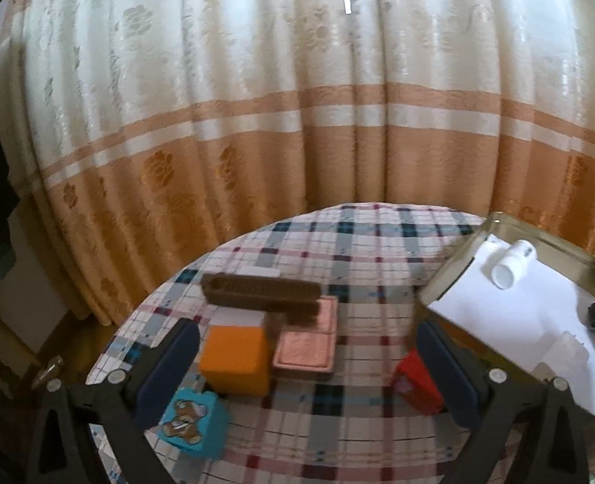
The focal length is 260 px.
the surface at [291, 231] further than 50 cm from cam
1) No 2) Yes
1) No
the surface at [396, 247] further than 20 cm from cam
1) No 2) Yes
2) Yes
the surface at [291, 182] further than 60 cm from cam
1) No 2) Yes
1) No
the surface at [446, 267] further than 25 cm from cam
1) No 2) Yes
1) No
